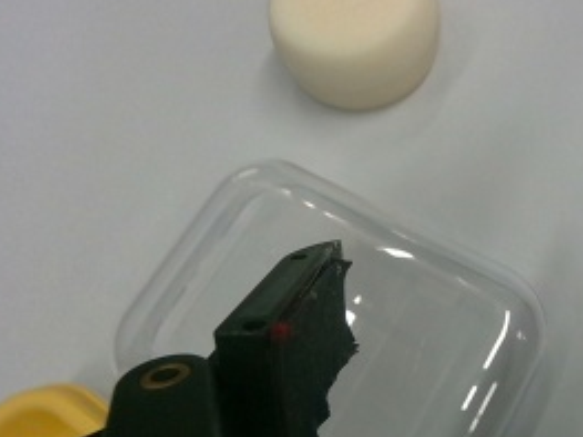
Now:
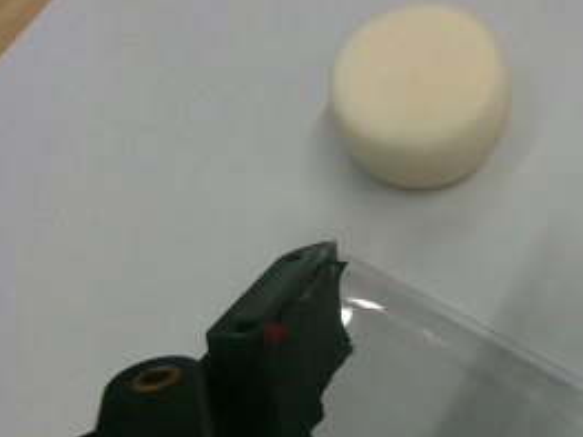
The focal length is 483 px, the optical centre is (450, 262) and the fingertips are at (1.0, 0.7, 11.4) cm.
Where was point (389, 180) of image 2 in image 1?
[330, 103]
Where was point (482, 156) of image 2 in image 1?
[415, 77]
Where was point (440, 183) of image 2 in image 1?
[377, 103]
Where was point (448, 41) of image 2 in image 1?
out of view
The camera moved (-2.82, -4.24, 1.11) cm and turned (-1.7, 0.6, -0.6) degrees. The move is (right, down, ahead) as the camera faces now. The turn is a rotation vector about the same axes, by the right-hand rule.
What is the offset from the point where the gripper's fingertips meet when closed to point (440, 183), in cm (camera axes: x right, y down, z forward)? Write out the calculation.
Match in image 1: (377, 103)
Lens distortion: small
Without the rotation = (377, 103) rotated by (1.7, -0.6, 0.6) degrees = (373, 86)
Disparity in y = 86 - 183 = -97 px
Pixels from centre = 86 - 262 = -176 px
Depth = (focal length * move down - pixels from centre * move ahead) / disparity = (483 * (-4.24) - (-176) * 1.11) / (-97) = (-2047.92 - (-195.36)) / (-97) = -1852.56 / (-97) = 19.1 cm
Right of the camera = (x - centre x) * depth / focal length = (440 - 450) * 19.1 / 483 = -0.4 cm
Down from the camera = (y - centre y) * depth / focal length = (183 - 262) * 19.1 / 483 = -3.1 cm
Offset = (right, down, depth) - fingertips = (-0.4, -3.1, 19.1) - (1.0, 0.7, 11.4) = (-1.4, -3.8, 7.7) cm
Between the fingers? no
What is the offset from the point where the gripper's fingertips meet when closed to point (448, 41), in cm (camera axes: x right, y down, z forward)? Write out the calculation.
Match in image 1: out of view, so can't triangulate
Depth ~ 17.0 cm
Right of the camera = (x - centre x) * depth / focal length = (448 - 450) * 17.0 / 483 = -0.1 cm
Down from the camera = (y - centre y) * depth / focal length = (41 - 262) * 17.0 / 483 = -7.8 cm
Offset = (right, down, depth) - fingertips = (-0.1, -7.8, 17.0) - (1.0, 0.7, 11.4) = (-1.1, -8.5, 5.6) cm
Between the fingers? no
